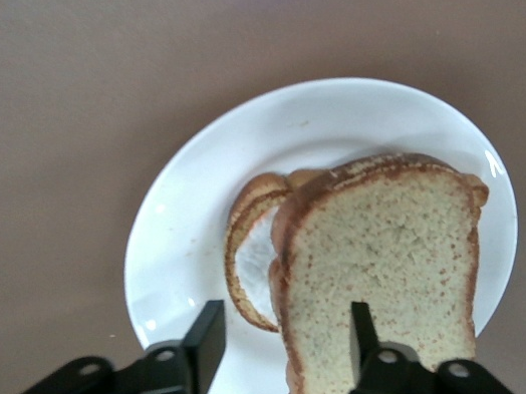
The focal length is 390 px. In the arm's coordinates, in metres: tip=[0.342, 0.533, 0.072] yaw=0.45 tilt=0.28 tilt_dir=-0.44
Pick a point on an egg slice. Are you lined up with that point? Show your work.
Egg slice: pixel (255, 241)
Spot straight below the gripper: (285, 301)
Error right in the picture: about -0.011 m
Error up in the picture: about 0.016 m
Picture right, in the arm's axes = (cos(yaw), sin(yaw)) = (cos(0.45), sin(0.45)) = (0.900, 0.435)
Picture up, in the arm's axes = (-sin(yaw), cos(yaw)) = (-0.435, 0.900)
Move = error right * picture right + error up * picture up = -0.011 * (0.900, 0.435) + 0.016 * (-0.435, 0.900) = (-0.017, 0.010) m
New position = tip + move = (0.342, 0.533) + (-0.017, 0.010) = (0.325, 0.543) m
Distance to move = sqrt((-0.017)^2 + 0.010^2) = 0.01972 m
Lined up (within 0.02 m)? 0.01972 < 0.02, so yes
